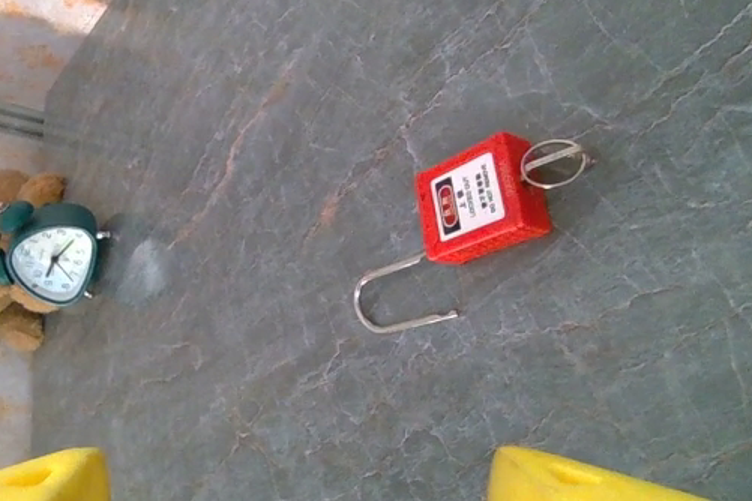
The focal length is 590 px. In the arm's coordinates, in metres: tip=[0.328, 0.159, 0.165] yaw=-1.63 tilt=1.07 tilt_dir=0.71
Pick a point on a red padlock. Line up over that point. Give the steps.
Red padlock: pixel (482, 204)
Where the gripper would land: (673, 432)
Gap right in the image: about -0.046 m
Gap up in the image: about 0.081 m
Image right, in the arm's axes = (cos(yaw), sin(yaw)) = (cos(-1.63), sin(-1.63)) = (-0.059, -0.998)
Image up, in the arm's axes = (-sin(yaw), cos(yaw)) = (0.998, -0.059)
Move = gap right * image right + gap up * image up = -0.046 * (-0.059, -0.998) + 0.081 * (0.998, -0.059) = (0.084, 0.041) m
New position = tip + move = (0.328, 0.159) + (0.084, 0.041) = (0.412, 0.200) m
Distance to move = sqrt(0.084^2 + 0.041^2) = 0.093 m
Lined up to begin with (within 0.02 m)? 0.093 >= 0.02, so no
